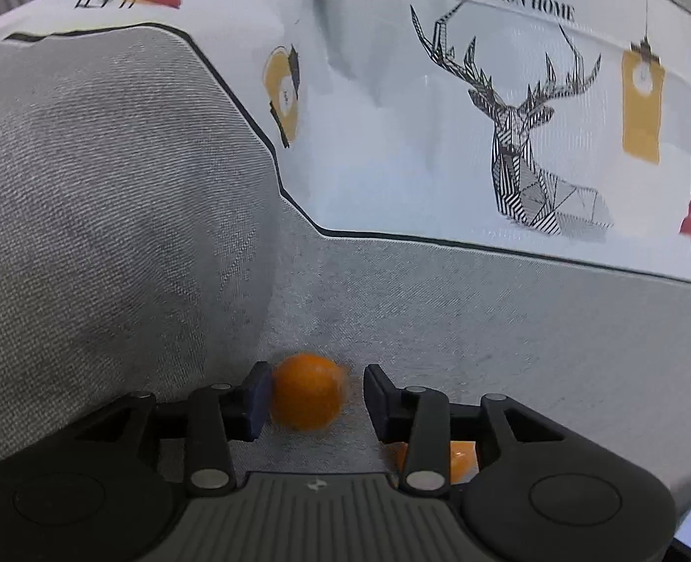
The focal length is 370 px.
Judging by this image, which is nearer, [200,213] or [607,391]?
[200,213]

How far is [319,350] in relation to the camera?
203mm

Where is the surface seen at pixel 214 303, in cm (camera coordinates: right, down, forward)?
(-5.4, 0.9, 14.5)

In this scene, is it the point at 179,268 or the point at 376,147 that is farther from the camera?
the point at 376,147

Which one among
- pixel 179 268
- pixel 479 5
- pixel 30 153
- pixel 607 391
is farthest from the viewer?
pixel 479 5

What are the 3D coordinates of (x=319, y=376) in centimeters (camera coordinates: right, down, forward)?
(-1.1, 4.1, 15.3)

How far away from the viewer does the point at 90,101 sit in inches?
3.24

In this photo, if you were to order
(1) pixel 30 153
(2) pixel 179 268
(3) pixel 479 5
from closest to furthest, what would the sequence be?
(1) pixel 30 153, (2) pixel 179 268, (3) pixel 479 5

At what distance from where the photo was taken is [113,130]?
9.0 cm

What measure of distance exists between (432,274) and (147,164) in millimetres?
180

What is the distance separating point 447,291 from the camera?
8.94 inches

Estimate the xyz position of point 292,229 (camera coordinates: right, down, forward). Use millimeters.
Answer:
(-31, -31, 216)

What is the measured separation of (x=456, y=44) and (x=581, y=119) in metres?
0.133

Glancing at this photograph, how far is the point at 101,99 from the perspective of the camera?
0.281 feet

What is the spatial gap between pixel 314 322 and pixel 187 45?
0.521 feet

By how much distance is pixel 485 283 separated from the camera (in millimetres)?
231

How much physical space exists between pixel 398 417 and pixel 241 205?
0.114m

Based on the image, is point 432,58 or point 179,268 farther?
point 432,58

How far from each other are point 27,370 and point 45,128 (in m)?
0.066

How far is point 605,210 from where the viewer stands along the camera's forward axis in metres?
0.268

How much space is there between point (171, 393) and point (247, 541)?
82 millimetres

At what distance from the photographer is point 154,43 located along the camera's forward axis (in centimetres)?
10.3

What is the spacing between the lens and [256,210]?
174 mm
